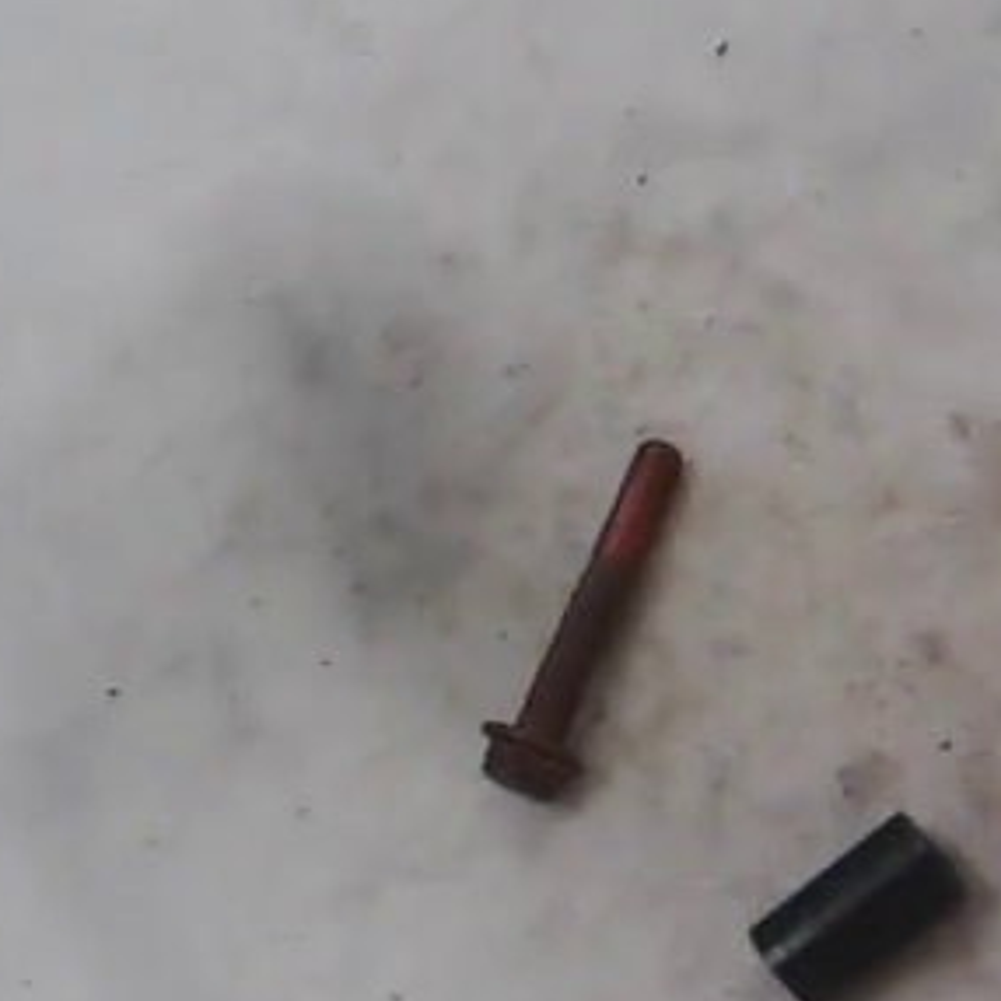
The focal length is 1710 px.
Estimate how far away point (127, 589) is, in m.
0.38
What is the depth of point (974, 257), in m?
0.32
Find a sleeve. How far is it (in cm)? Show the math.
Location: (855, 911)
Opposite edges: (775, 978), (938, 852)
Size in pixels = sqrt((938 - 775)^2 + (978 - 852)^2) = 206 px
Actual size: about 3.4 cm
Depth = focal length * actual size / size in pixels = 1710 * 3.4 / 206 = 28.2 cm
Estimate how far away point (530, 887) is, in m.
0.32
